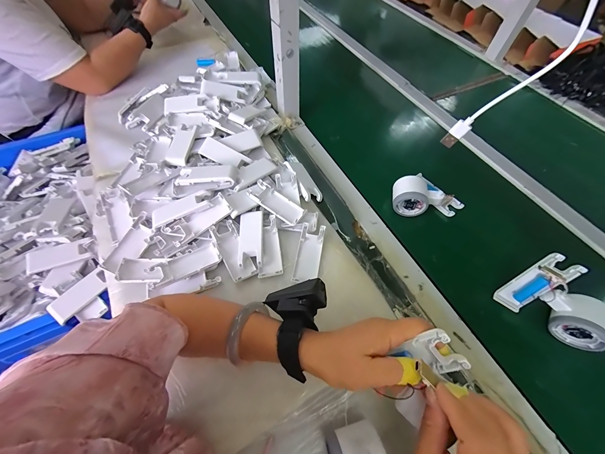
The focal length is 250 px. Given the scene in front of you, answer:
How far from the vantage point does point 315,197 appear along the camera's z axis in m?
0.483

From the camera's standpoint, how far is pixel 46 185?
61.5 centimetres

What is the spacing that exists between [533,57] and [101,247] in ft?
3.891

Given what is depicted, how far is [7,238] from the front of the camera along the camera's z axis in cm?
47.1

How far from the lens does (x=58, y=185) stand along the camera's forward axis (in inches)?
24.16

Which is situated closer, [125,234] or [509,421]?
[509,421]

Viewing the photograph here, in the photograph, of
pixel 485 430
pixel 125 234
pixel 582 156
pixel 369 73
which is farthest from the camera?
pixel 369 73

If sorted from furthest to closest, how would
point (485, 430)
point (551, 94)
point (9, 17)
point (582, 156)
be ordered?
point (551, 94), point (582, 156), point (9, 17), point (485, 430)

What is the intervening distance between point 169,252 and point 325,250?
0.821ft

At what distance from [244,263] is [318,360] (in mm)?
203

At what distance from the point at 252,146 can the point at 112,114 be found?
361mm

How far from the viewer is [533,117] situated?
0.657 metres

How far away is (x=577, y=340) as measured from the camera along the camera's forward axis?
1.149 ft

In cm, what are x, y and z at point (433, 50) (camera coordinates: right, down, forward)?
(62.4, -83.7, 120.6)

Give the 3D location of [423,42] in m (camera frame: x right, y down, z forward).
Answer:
(0.583, -0.893, 1.228)

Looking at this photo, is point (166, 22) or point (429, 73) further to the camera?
point (429, 73)

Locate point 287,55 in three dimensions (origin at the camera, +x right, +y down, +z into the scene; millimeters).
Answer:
(-29, -331, 491)

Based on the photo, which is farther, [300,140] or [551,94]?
[551,94]

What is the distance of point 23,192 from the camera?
602 mm

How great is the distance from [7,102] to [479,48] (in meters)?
1.361

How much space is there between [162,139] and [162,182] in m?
0.109

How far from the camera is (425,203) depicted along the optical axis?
448 mm

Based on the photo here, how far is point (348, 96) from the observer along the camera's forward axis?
117.1 centimetres
